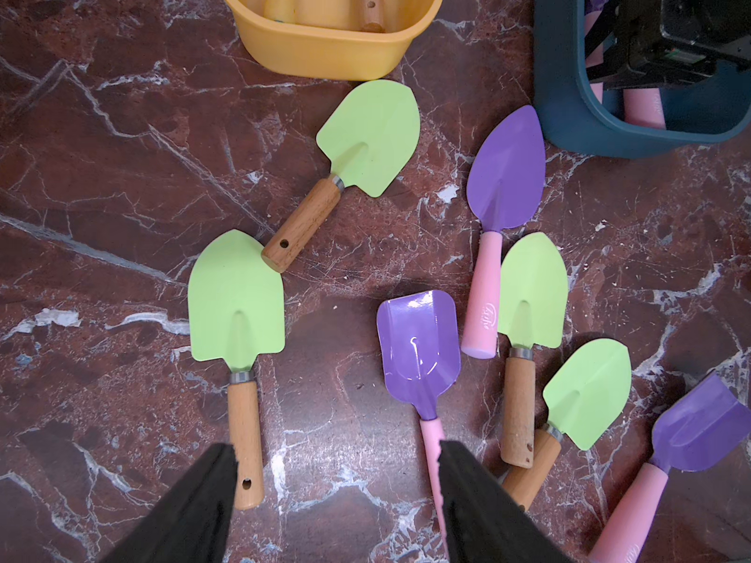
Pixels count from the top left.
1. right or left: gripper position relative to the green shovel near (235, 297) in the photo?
right
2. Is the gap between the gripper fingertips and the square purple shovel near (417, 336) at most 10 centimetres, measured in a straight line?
no
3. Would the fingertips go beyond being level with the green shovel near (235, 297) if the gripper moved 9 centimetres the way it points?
no
